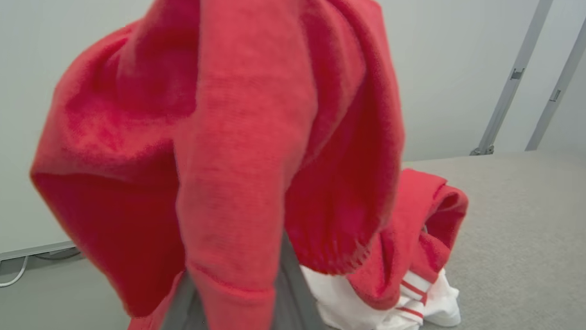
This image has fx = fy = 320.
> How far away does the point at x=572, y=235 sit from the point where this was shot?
Around 438 millimetres.
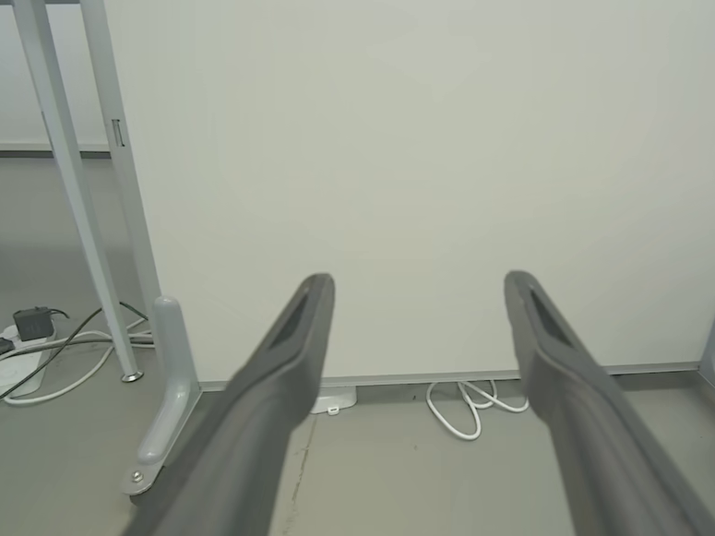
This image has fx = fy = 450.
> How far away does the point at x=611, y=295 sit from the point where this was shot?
Around 704 millimetres.
